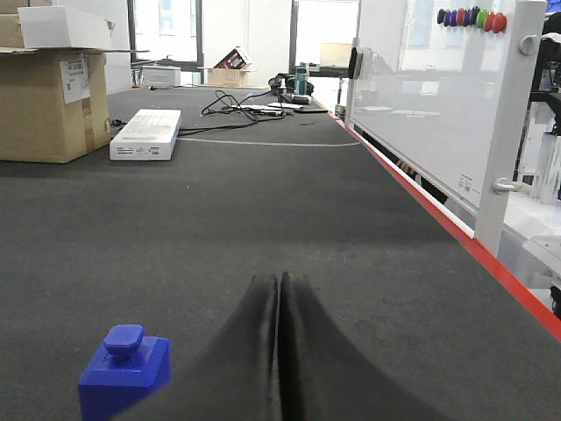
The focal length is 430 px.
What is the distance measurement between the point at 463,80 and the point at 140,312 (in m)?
0.646

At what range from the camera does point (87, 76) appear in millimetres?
1051

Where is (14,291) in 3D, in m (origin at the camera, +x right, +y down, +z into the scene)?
(-0.295, 0.105, 0.480)

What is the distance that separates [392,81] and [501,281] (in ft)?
2.621

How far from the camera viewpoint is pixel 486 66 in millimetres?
680

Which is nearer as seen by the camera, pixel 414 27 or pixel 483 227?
pixel 483 227

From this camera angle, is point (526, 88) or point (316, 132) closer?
point (526, 88)

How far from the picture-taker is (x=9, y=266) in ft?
1.746

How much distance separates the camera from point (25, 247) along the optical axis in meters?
0.583

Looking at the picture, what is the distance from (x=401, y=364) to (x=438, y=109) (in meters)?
0.619

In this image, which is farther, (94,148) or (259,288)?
(94,148)

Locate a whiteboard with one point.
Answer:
[421, 88]

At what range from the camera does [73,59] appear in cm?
97.9

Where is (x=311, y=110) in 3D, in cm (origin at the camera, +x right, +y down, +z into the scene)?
(14.5, -42.6, 214.0)

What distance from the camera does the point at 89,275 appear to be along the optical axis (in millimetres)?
521

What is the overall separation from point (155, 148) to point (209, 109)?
101.7 centimetres

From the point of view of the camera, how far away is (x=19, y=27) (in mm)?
918

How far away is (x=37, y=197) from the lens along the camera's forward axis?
77.2 centimetres
